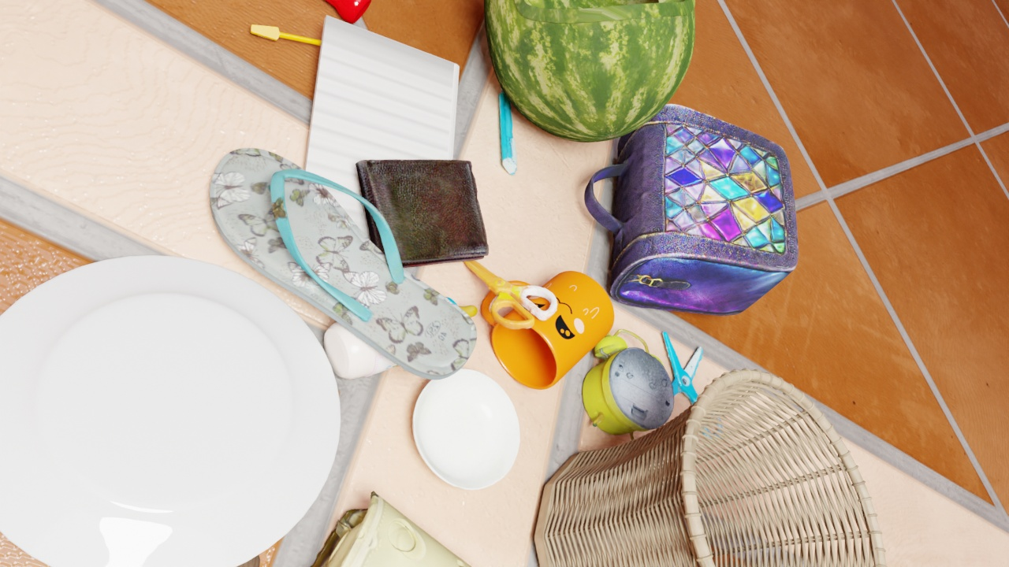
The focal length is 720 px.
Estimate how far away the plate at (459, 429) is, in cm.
62.6
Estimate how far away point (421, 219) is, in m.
0.657
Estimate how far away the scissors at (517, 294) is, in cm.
67.0
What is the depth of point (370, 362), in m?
0.596
